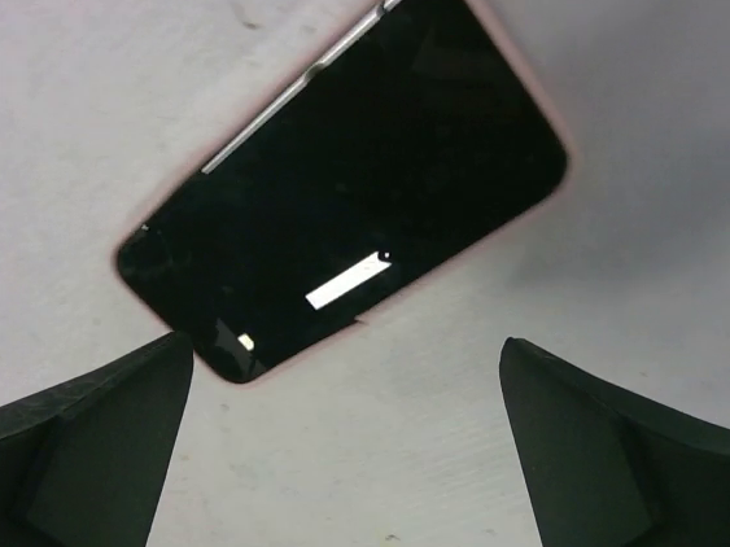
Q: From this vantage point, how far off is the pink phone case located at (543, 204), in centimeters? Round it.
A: 16 cm
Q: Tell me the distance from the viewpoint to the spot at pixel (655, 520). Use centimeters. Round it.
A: 7 cm
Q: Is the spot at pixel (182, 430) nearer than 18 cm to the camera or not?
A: No
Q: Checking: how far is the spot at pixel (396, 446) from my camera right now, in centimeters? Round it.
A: 21 cm
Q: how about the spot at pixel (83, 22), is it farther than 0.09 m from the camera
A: Yes
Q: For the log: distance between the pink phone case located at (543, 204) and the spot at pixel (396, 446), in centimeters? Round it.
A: 12 cm
